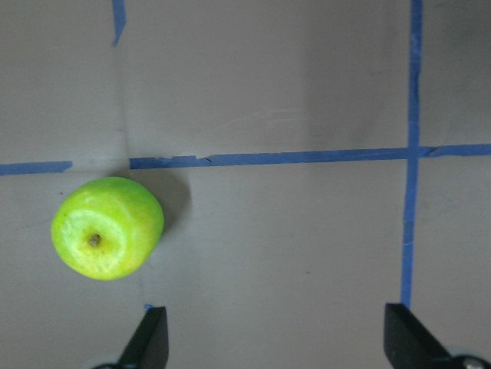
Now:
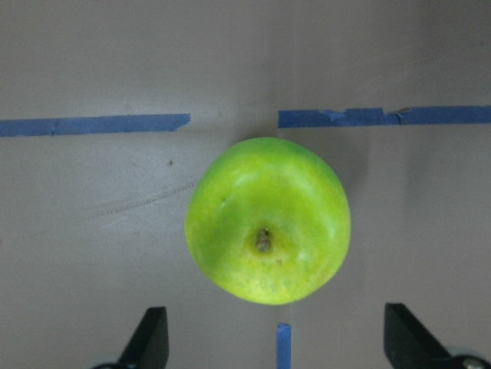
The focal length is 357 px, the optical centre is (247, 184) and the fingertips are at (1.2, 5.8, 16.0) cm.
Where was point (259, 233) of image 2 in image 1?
[92, 235]
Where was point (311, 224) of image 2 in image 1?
[120, 229]
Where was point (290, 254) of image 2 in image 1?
[109, 247]
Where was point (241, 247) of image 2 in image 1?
[80, 244]
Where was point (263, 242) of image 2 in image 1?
[93, 240]
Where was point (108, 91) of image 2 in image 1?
[18, 146]
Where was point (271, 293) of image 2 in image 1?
[99, 271]
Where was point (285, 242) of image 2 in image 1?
[106, 240]
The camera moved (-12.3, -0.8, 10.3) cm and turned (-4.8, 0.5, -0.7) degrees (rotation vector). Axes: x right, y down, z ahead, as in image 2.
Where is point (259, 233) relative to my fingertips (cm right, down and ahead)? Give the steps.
In image 1: (92, 235)
Lens distortion: small
With the camera's turn undone = (92, 235) rotated by (4.8, -0.5, 0.7) degrees = (89, 203)
Parallax in x = 89 - 259 = -170 px
Pixels from centre = 89 - 247 = -158 px
Depth = (focal length * move right - pixels from centre * move ahead) / parallax = (357 * (-12.3) - (-158) * 10.3) / (-170) = (-4391.1 - (-1627.4)) / (-170) = -2763.7 / (-170) = 16.3 cm
Right of the camera = (x - centre x) * depth / focal length = (259 - 247) * 16.3 / 357 = 0.5 cm
Down from the camera = (y - centre y) * depth / focal length = (233 - 184) * 16.3 / 357 = 2.2 cm
From the fingertips = (right, down, depth) - fingertips = (0.5, 2.2, 16.3) - (1.2, 5.8, 16.0) = (-0.7, -3.6, 0.3) cm
Between the fingers? no
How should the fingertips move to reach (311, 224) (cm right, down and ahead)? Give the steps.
In image 1: (120, 229)
Lens distortion: small
With the camera's turn undone = (120, 229) rotated by (4.8, -0.5, 0.7) degrees = (117, 197)
Parallax in x = 117 - 311 = -194 px
Pixels from centre = 117 - 247 = -130 px
Depth = (focal length * move right - pixels from centre * move ahead) / parallax = (357 * (-12.3) - (-130) * 10.3) / (-194) = (-4391.1 - (-1339)) / (-194) = -3052.1 / (-194) = 15.7 cm
Right of the camera = (x - centre x) * depth / focal length = (311 - 247) * 15.7 / 357 = 2.8 cm
Down from the camera = (y - centre y) * depth / focal length = (224 - 184) * 15.7 / 357 = 1.8 cm
From the fingertips = (right, down, depth) - fingertips = (2.8, 1.8, 15.7) - (1.2, 5.8, 16.0) = (1.6, -4.0, -0.3) cm
Between the fingers? no
